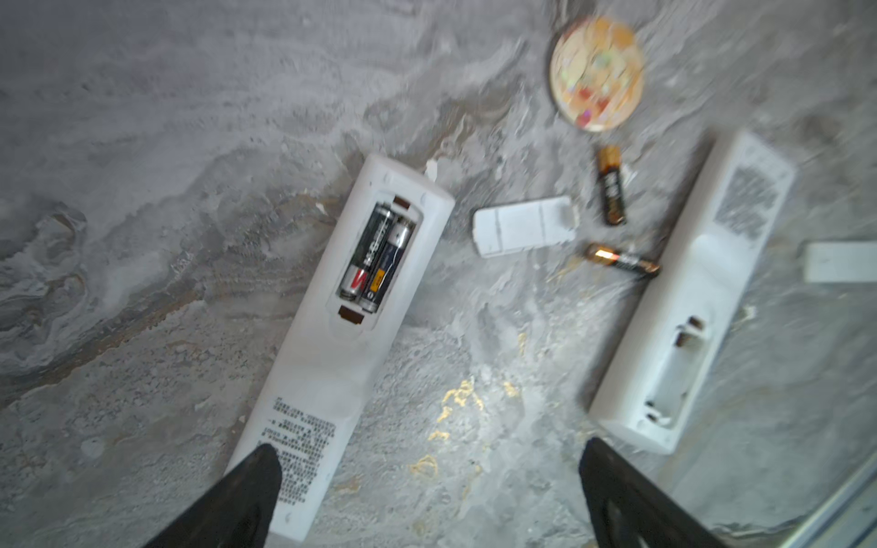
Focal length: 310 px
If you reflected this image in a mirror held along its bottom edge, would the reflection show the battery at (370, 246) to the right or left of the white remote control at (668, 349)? Left
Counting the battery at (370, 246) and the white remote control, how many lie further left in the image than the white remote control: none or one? One
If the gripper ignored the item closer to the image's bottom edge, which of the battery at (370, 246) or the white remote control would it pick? The battery
